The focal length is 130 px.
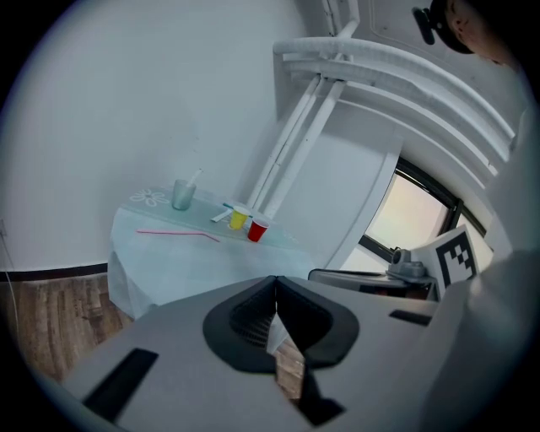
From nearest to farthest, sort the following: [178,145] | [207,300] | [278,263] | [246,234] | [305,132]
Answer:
[207,300], [278,263], [246,234], [178,145], [305,132]

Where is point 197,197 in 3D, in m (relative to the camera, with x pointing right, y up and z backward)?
(-0.380, 0.091, -0.587)

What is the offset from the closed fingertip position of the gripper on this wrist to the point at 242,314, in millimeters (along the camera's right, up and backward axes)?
(-24, 0, 52)

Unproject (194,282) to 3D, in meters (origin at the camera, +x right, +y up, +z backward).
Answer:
(-0.150, -0.128, -0.208)

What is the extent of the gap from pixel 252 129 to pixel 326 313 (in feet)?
3.992

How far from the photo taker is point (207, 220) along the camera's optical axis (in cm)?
44.6

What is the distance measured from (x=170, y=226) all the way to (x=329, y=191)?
0.982 metres

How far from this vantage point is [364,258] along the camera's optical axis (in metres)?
1.053

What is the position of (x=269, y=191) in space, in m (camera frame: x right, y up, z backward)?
(-0.020, 0.186, -0.945)

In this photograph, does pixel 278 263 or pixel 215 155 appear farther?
pixel 215 155

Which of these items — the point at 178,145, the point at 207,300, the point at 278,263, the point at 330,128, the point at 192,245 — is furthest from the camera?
the point at 330,128

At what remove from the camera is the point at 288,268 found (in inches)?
16.37

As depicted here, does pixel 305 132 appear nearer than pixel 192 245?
No

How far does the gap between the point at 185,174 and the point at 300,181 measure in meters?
0.859

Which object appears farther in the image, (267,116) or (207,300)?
(267,116)

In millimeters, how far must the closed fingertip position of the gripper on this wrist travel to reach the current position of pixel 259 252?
330

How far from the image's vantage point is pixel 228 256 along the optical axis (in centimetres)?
32.9

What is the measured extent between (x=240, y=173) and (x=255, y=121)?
47.7 cm

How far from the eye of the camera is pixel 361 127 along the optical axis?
0.795 meters

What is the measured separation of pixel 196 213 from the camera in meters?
0.452

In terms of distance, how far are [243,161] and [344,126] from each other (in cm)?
93.1

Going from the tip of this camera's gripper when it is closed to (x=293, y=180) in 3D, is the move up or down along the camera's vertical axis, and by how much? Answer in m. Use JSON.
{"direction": "up", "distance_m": 0.303}

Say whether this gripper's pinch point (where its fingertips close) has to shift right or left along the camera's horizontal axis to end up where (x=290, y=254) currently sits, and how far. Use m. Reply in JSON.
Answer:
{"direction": "right", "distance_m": 0.070}

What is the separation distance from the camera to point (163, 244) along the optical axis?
241mm

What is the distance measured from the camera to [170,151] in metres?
0.577

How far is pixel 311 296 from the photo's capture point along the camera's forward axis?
2.69 inches

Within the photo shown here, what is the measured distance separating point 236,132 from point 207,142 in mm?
252
